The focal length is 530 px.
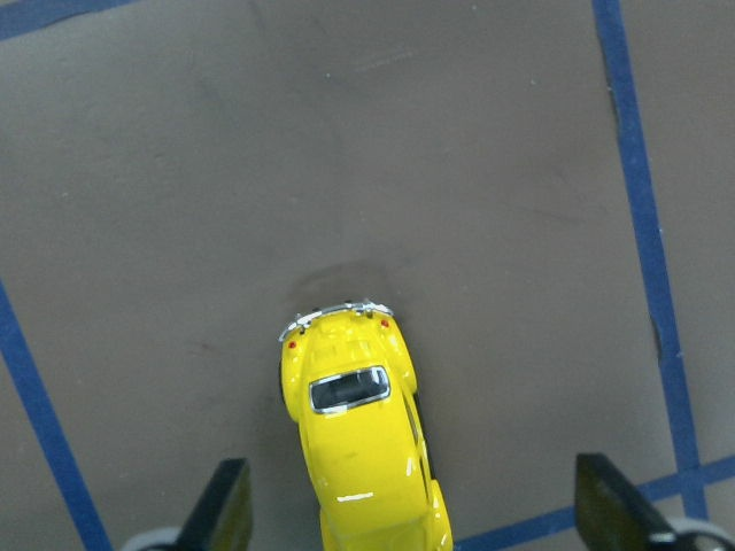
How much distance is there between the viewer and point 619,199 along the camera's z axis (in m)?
0.199

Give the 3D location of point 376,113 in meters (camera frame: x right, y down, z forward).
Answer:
(0.002, -0.057, 0.188)

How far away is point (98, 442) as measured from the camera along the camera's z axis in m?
0.202

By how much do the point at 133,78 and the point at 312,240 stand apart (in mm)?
81

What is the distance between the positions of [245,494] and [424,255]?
0.101 metres

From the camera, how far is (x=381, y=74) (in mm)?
186

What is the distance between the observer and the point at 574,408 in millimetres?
212

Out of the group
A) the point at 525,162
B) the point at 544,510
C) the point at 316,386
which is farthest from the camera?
the point at 544,510

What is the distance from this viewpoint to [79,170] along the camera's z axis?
0.185m

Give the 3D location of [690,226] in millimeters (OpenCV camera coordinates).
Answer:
(122, -19, 202)

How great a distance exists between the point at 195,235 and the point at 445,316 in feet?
0.315

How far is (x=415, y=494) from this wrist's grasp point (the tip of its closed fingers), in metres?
0.018

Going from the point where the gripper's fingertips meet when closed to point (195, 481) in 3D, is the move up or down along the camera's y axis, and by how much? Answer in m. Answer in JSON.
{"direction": "down", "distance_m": 0.022}

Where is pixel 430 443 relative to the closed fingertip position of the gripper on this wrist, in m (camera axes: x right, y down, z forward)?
(0.012, 0.009, 0.051)

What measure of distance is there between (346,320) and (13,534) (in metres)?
0.158

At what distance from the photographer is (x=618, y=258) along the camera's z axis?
0.203 meters

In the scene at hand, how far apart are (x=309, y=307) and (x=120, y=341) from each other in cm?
7.0

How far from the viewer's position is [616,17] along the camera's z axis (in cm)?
18.7

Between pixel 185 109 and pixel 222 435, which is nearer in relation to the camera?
pixel 185 109

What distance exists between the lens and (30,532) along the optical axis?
20.7 centimetres

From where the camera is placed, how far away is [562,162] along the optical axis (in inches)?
7.67

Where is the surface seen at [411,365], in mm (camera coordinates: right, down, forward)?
(14, 31, 185)

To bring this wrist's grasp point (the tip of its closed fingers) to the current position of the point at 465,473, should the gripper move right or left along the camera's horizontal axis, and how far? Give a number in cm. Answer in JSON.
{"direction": "right", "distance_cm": 2.7}

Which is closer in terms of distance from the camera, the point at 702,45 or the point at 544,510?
the point at 702,45

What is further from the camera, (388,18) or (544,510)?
(544,510)

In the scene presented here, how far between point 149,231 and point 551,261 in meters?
0.147

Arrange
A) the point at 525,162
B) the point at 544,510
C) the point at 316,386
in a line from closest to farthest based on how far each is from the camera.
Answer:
the point at 316,386, the point at 525,162, the point at 544,510
